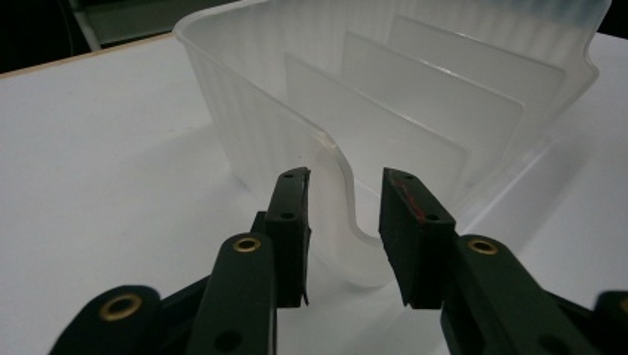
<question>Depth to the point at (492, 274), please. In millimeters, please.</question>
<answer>60 millimeters, roughly.</answer>
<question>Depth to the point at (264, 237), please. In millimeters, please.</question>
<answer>72 millimeters, roughly.</answer>
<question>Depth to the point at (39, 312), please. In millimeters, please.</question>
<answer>146 millimeters, roughly.</answer>
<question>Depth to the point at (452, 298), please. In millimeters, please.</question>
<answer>70 millimeters, roughly.</answer>
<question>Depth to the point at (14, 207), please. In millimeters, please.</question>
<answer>189 millimeters, roughly.</answer>
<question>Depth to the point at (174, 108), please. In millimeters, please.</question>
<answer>265 millimeters, roughly.</answer>
